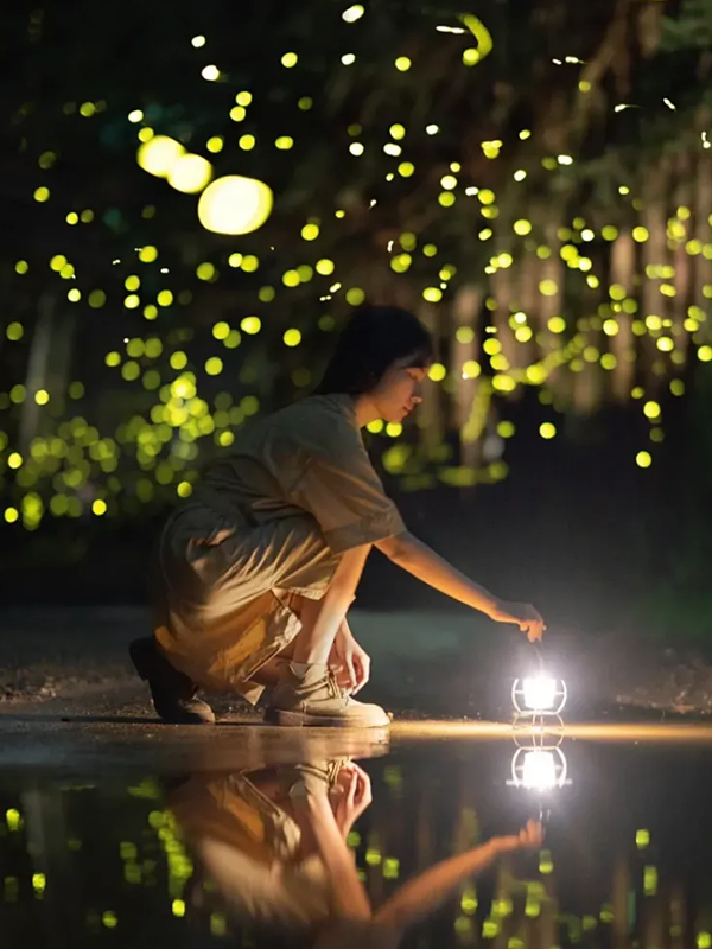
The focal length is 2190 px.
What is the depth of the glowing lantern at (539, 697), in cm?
778.9
